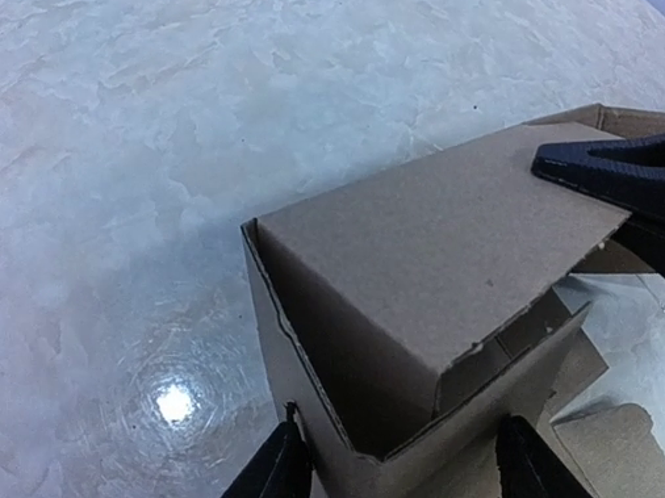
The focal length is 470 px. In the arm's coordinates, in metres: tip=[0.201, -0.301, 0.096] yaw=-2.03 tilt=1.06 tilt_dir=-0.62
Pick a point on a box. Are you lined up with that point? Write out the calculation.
Box: at (413, 321)
Spot straight below the gripper: (401, 439)
Error right in the picture: about -0.007 m (as if seen from straight overhead; perspective puts the point's pixel right of the landing spot)
Error up in the picture: about 0.017 m
Picture right, in the arm's axes = (cos(yaw), sin(yaw)) = (cos(-2.03), sin(-2.03)) = (-0.443, -0.896)
Picture up, in the arm's axes = (-sin(yaw), cos(yaw)) = (0.896, -0.443)
Move = error right * picture right + error up * picture up = -0.007 * (-0.443, -0.896) + 0.017 * (0.896, -0.443) = (0.018, -0.001) m
New position = tip + move = (0.201, -0.301) + (0.018, -0.001) = (0.219, -0.302) m
Distance to move = sqrt(0.018^2 + (-0.001)^2) = 0.018 m
Lined up (within 0.02 m)? 0.018 < 0.02, so yes
